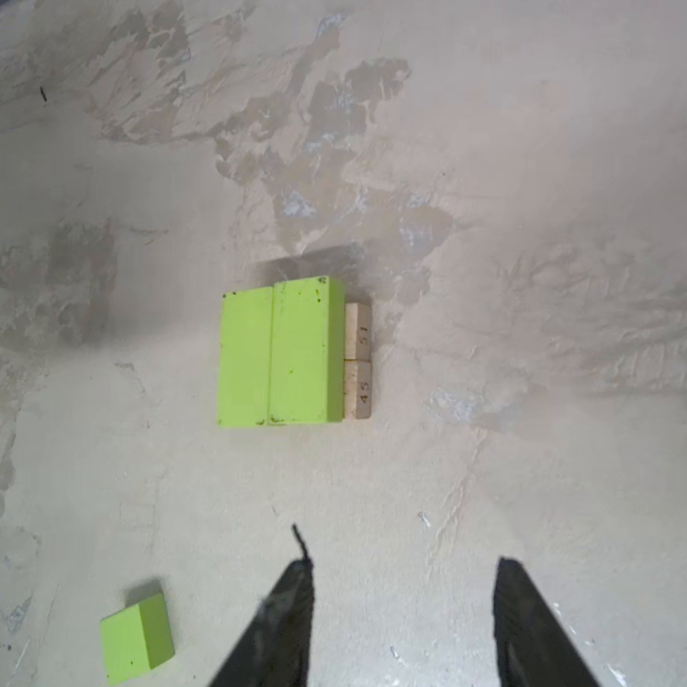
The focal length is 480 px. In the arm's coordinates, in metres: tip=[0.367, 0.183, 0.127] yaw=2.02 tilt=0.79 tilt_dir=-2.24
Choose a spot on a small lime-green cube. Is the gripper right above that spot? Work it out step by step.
Small lime-green cube: at (137, 647)
Going straight down, the gripper lands at: (508, 514)
Offset right in the picture ~ -0.186 m
Offset up in the picture ~ -0.067 m
Picture right, in the arm's axes = (cos(yaw), sin(yaw)) = (cos(2.02), sin(2.02)) = (-0.434, 0.901)
Picture up, in the arm's axes = (-sin(yaw), cos(yaw)) = (-0.901, -0.434)
Move = offset right * picture right + offset up * picture up = -0.186 * (-0.434, 0.901) + (-0.067) * (-0.901, -0.434) = (0.141, -0.139) m
New position = tip + move = (0.367, 0.183) + (0.141, -0.139) = (0.508, 0.044) m
Length of the move = sqrt(0.141**2 + (-0.139)**2) = 0.198 m
Lined up (within 0.02 m)? 0.198 >= 0.02, so no
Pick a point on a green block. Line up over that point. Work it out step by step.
Green block: at (306, 313)
Going straight down, the gripper lands at: (508, 514)
Offset right in the picture ~ -0.079 m
Offset up in the picture ~ 0.079 m
Picture right, in the arm's axes = (cos(yaw), sin(yaw)) = (cos(2.02), sin(2.02)) = (-0.434, 0.901)
Picture up, in the arm's axes = (-sin(yaw), cos(yaw)) = (-0.901, -0.434)
Move = offset right * picture right + offset up * picture up = -0.079 * (-0.434, 0.901) + 0.079 * (-0.901, -0.434) = (-0.037, -0.105) m
New position = tip + move = (0.367, 0.183) + (-0.037, -0.105) = (0.330, 0.078) m
Length of the move = sqrt((-0.037)**2 + (-0.105)**2) = 0.111 m
Lined up before moving (within 0.02 m)? 0.111 >= 0.02, so no
